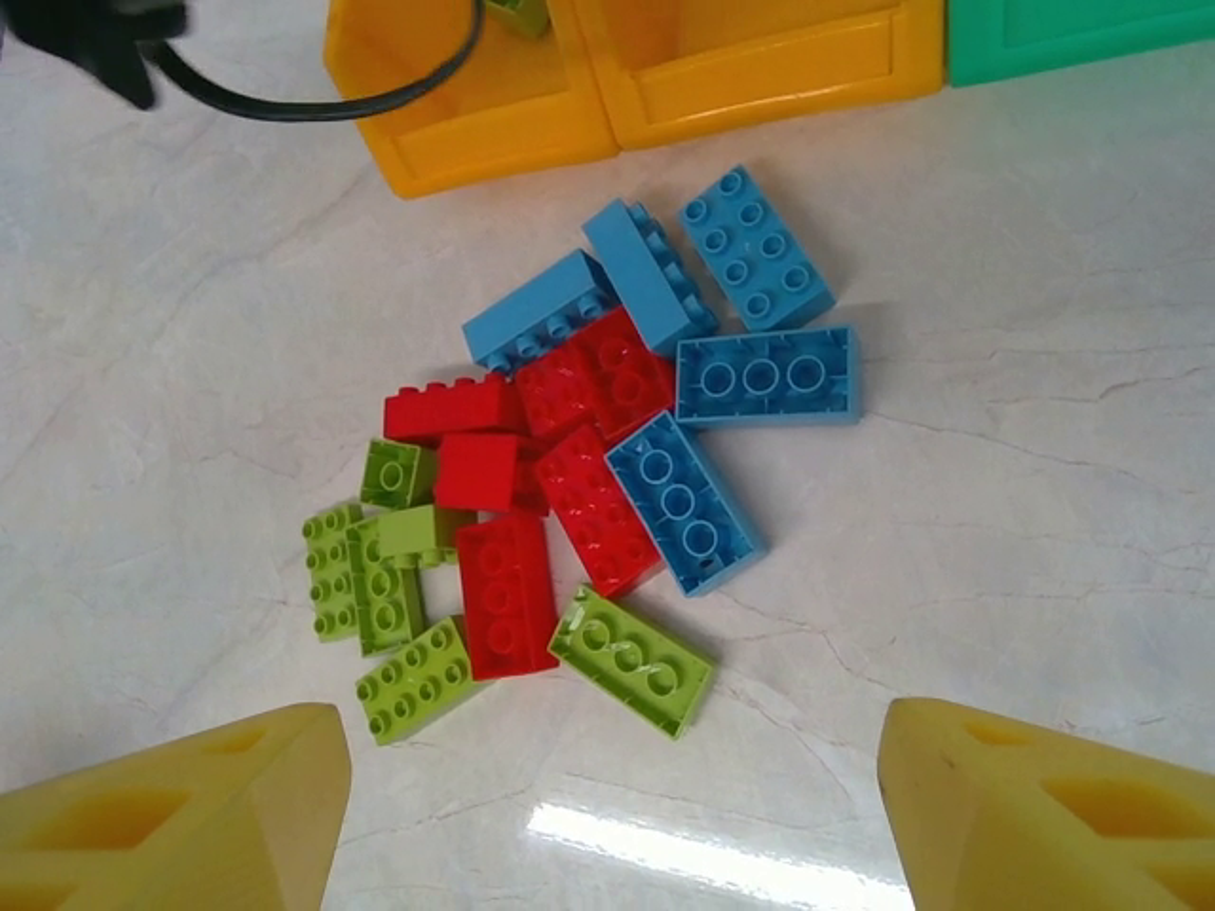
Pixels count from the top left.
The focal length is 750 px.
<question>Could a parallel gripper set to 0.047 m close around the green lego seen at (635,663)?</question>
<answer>Yes.</answer>
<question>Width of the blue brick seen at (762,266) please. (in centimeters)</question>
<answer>3 cm.</answer>
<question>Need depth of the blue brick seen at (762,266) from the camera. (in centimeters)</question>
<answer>28 cm.</answer>
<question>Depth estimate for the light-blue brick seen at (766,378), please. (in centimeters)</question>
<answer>27 cm.</answer>
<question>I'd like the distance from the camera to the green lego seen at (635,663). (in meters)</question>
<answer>0.29 m.</answer>
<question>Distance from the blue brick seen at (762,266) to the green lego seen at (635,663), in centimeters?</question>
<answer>16 cm.</answer>
